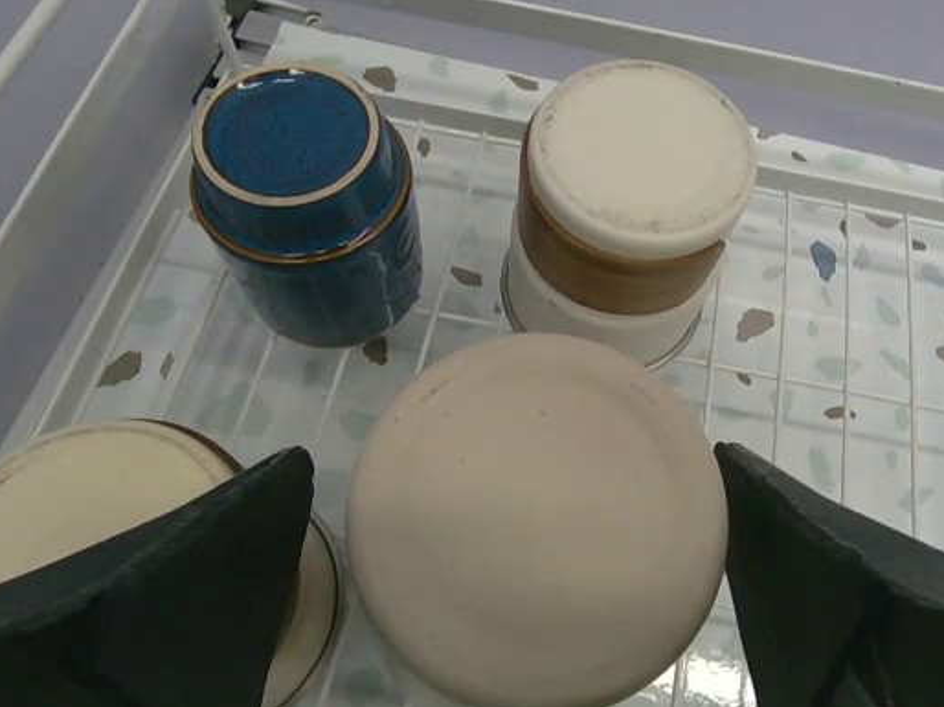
To line the gripper up with the dark blue cup @ (303, 199), it needs to move 0.06 m left.
Distance from the fingertips to the brown-and-cream cup @ (625, 208): 0.08 m.
The distance from the fingertips to the upside-down beige cup @ (539, 483) is 0.04 m.
The forward distance from the fingertips along the gripper's pointing direction to the dark blue cup @ (303, 199) is 0.07 m.
